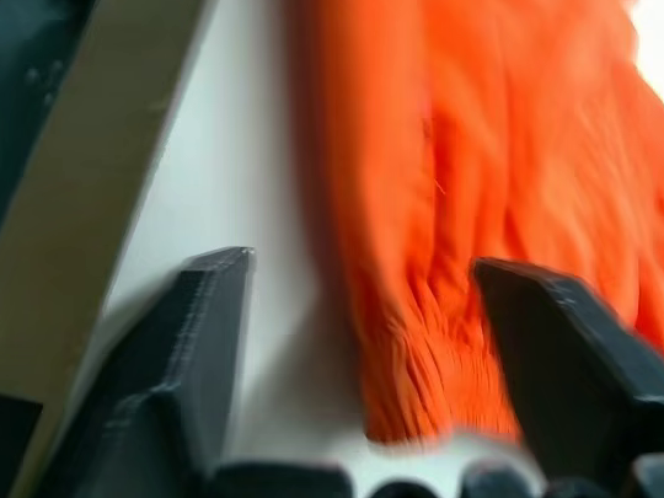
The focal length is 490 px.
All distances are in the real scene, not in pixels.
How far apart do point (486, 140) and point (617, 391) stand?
0.104 metres

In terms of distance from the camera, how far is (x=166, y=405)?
0.061 metres

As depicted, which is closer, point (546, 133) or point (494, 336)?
point (494, 336)

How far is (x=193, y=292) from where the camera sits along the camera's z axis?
77 millimetres

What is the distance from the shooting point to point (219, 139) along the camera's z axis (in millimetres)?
109

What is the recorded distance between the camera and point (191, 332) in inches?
2.60

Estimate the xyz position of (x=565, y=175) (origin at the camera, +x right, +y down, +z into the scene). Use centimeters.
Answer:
(8.8, -2.8, 18.3)

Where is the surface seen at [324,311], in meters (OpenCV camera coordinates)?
(-0.002, 0.015, 0.121)

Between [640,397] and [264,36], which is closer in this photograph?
[640,397]

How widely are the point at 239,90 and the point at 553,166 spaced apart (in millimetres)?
121

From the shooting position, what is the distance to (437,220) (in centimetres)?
12.8

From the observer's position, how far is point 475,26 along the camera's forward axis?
0.534ft

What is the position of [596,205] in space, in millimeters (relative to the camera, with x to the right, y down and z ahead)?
(110, -18, 201)

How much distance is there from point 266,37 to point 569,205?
127mm

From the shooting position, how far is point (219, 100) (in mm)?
110

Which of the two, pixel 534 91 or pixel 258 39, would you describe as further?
pixel 534 91

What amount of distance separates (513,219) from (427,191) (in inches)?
1.56

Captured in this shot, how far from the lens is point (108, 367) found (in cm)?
6.4

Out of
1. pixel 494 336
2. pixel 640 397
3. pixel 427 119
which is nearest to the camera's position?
pixel 640 397

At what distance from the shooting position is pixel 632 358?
6.3 cm

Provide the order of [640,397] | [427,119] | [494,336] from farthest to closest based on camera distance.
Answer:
1. [427,119]
2. [494,336]
3. [640,397]

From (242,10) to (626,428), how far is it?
4.49 inches

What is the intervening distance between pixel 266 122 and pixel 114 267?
0.163 feet
